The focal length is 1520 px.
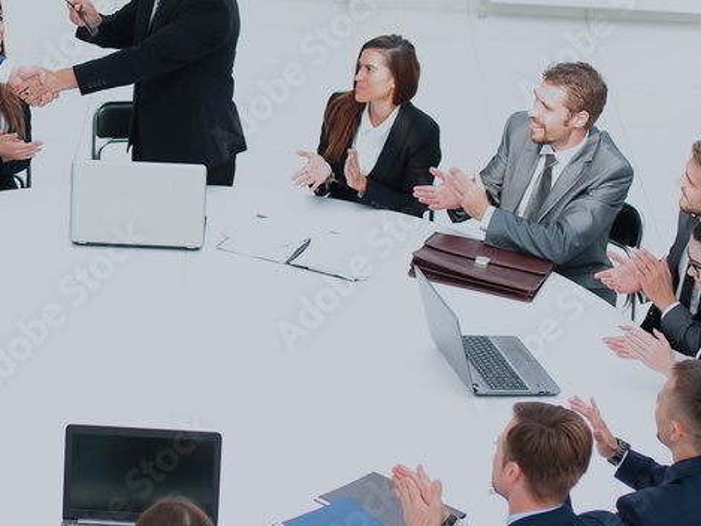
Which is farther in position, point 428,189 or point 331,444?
point 428,189

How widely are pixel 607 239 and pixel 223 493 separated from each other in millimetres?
2093

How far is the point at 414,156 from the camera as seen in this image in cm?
530

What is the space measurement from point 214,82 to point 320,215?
2.38 feet

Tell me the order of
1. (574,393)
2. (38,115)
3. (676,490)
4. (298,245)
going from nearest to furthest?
(676,490) → (574,393) → (298,245) → (38,115)

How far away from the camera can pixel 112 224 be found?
4.78 meters

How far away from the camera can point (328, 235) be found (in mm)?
4986

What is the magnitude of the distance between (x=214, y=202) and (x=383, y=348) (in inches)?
47.4

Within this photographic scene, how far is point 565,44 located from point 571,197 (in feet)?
15.0

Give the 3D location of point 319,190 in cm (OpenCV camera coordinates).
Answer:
(-11, -25, 534)

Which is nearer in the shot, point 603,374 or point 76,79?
point 603,374

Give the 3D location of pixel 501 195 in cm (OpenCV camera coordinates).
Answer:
(52, -24, 531)

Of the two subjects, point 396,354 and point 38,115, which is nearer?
point 396,354

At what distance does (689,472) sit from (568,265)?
1.73 metres

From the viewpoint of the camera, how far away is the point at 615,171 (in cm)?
495

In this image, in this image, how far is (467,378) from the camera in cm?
407

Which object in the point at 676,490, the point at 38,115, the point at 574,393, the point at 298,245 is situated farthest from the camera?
the point at 38,115

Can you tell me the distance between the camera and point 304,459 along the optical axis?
372 cm

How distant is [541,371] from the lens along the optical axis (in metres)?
4.19

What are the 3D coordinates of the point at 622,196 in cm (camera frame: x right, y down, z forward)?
(87, -21, 497)

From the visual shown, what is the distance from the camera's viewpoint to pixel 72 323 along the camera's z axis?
430 centimetres

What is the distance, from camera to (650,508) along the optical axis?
335 centimetres

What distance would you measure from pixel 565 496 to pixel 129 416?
1.21 meters
